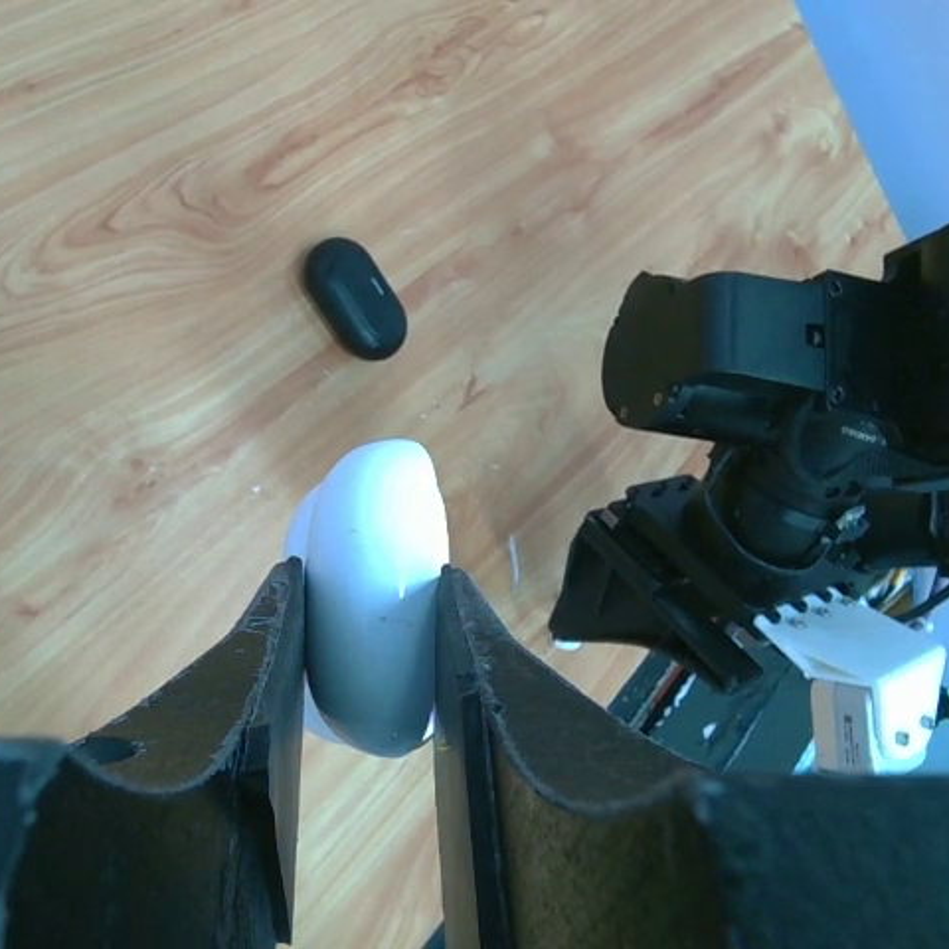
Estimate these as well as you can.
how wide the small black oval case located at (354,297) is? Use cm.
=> Around 3.8 cm.
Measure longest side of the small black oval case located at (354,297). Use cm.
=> Around 6.7 cm.
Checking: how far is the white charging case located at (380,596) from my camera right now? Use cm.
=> Around 13.1 cm.
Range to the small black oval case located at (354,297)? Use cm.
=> Around 42.8 cm.
